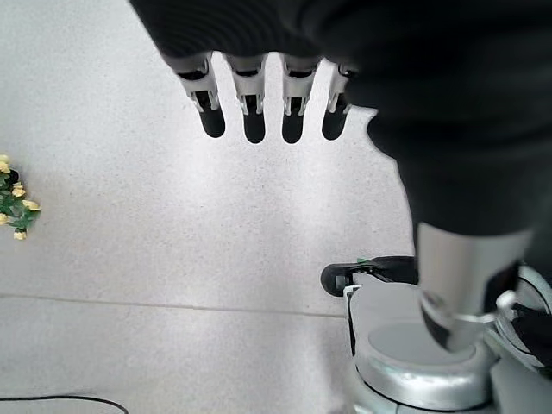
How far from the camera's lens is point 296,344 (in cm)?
48.4

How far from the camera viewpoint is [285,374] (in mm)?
478

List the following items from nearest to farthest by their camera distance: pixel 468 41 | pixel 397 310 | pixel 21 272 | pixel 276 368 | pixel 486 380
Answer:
1. pixel 468 41
2. pixel 486 380
3. pixel 397 310
4. pixel 276 368
5. pixel 21 272

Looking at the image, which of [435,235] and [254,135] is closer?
[435,235]

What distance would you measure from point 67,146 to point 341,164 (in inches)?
22.70

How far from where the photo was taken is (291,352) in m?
0.48

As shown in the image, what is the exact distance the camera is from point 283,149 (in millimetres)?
543

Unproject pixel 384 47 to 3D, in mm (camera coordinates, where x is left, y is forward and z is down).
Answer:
(-19, 51, -33)

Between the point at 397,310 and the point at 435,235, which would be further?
the point at 397,310

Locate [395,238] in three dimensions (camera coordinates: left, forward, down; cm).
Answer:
(-21.0, 50.2, 2.9)

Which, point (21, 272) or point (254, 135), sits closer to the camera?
point (254, 135)

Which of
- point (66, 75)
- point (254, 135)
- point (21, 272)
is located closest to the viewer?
point (254, 135)

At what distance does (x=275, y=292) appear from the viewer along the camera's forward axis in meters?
0.50

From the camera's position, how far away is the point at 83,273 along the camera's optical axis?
0.53 m

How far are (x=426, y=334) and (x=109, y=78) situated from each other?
74.1cm

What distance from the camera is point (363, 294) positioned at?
0.27 meters

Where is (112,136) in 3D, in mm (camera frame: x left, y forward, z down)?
(360, 570, -182)

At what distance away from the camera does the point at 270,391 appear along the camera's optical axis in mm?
476

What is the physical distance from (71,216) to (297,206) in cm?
46.2

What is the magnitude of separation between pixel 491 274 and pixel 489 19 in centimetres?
5.9

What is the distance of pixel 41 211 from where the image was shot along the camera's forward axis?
1.824ft

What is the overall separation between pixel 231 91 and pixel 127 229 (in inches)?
13.96

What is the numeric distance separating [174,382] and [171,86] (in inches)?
23.21
